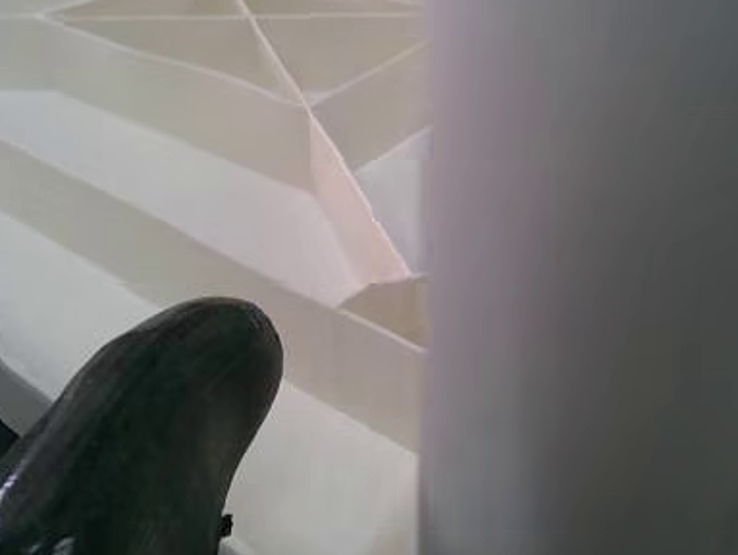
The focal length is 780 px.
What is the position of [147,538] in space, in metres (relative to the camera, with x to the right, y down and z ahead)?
(-0.018, 0.021, 0.066)

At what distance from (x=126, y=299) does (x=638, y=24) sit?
142 mm

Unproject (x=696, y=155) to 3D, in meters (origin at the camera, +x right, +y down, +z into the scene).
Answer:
(0.019, -0.007, 0.045)

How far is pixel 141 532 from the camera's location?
0.065 meters

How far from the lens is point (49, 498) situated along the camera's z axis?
0.061 m

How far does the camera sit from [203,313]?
88 millimetres

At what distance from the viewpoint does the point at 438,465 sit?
6.9 centimetres

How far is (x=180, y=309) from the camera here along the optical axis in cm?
8.8

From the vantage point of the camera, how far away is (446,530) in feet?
0.234

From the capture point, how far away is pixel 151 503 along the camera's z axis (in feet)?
0.219

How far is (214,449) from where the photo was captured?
7.7 centimetres

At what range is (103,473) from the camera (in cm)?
6.4

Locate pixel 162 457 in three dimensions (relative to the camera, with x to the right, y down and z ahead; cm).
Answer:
(-1.8, 1.6, 6.9)
